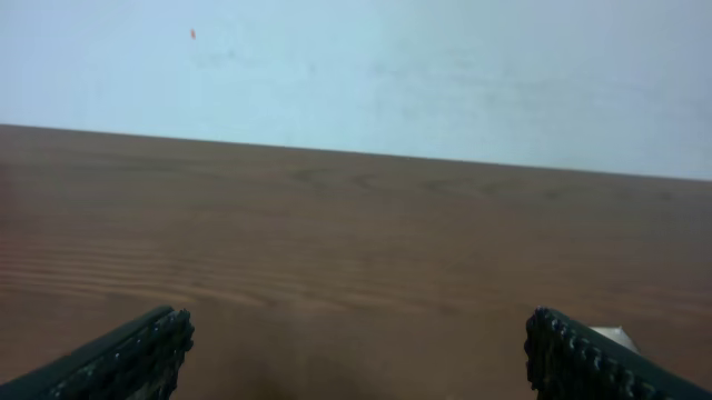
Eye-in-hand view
[INFO] range to the surface at (644,170): 67.7 cm
[INFO] depth at the surface at (157,332): 8.5 cm
[INFO] front-most of the surface at (155,182), the surface at (641,382): The surface at (641,382)
[INFO] the surface at (87,17) range from camera: 51.9 cm
